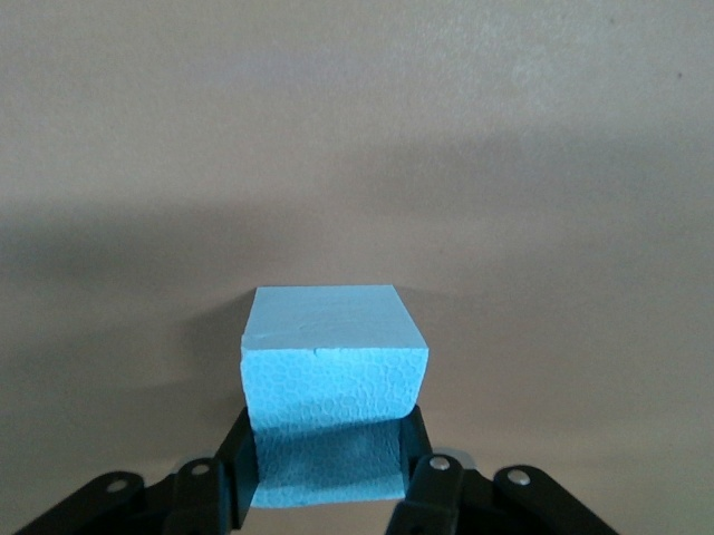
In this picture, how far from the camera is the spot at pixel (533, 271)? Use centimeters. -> The distance between the lens and the spot at pixel (533, 271) is 19.6 cm.
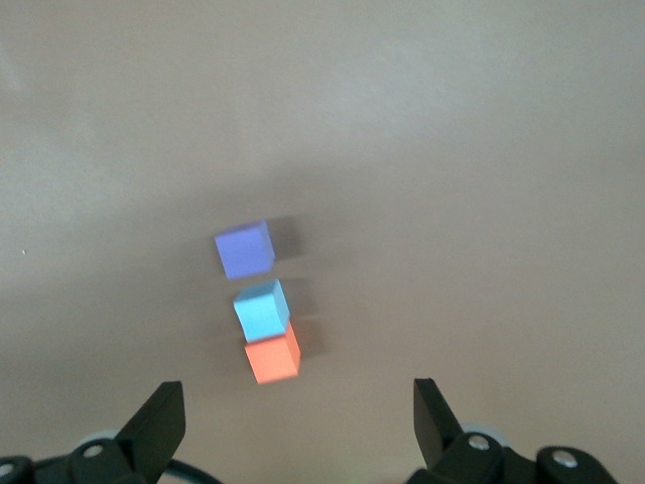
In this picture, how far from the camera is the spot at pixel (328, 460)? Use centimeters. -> The distance between the lens and the spot at pixel (328, 460) is 69.0 cm.
